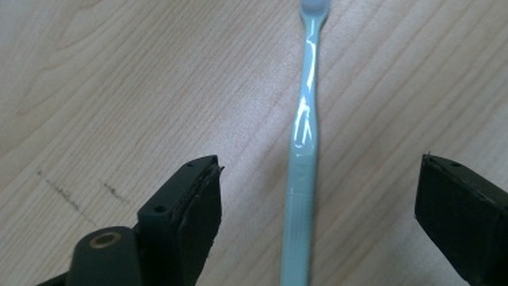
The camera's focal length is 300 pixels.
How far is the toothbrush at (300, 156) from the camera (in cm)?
13.4
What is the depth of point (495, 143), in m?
0.12
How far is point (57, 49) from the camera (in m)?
0.14
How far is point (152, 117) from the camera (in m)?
0.14
